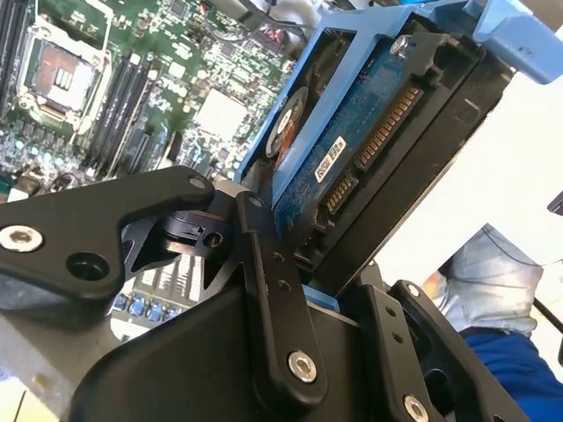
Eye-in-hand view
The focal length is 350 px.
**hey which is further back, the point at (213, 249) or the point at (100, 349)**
point at (213, 249)

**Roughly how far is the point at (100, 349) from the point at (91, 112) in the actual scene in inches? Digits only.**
15.6

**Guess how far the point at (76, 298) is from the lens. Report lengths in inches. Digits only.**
2.4

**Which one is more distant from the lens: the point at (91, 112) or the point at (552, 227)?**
point at (552, 227)

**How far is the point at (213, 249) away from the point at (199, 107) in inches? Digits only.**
12.8

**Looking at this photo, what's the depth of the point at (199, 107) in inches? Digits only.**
15.8

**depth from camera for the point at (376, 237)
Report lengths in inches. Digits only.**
4.1

